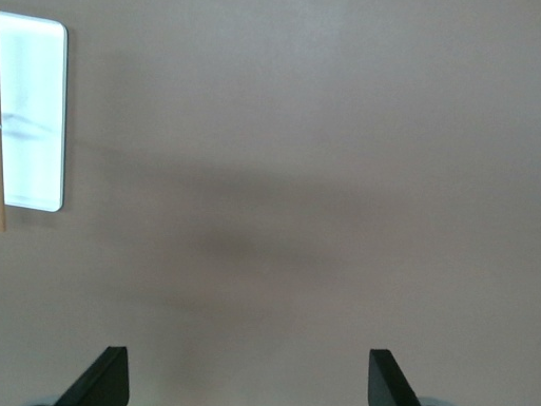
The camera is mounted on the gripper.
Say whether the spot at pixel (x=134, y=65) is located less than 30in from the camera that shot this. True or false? True
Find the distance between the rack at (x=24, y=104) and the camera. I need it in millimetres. 509mm
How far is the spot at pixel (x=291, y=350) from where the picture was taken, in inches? 24.1in
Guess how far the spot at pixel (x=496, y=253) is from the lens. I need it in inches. 22.0in
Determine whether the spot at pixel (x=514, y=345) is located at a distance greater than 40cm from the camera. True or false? True
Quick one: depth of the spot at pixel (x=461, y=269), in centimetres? 56.8cm
